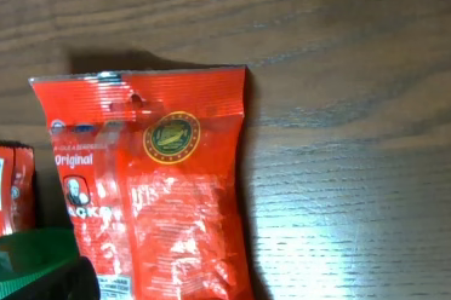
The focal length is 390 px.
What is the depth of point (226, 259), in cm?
19.7
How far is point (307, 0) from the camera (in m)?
0.186
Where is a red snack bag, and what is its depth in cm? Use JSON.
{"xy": [146, 125], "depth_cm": 19.8}
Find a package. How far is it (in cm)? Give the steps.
Location: (9, 159)
Edges: (7, 143), (15, 231)
Size in pixels = sqrt((15 - 7)^2 + (231 - 143)^2) = 88 px
Physical size ≈ 5.6 cm
Depth = focal length * physical size / size in pixels = 390 * 5.6 / 88 = 24.8 cm
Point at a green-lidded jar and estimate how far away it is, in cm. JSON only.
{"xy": [9, 261], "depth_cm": 21.0}
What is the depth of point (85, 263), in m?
0.093
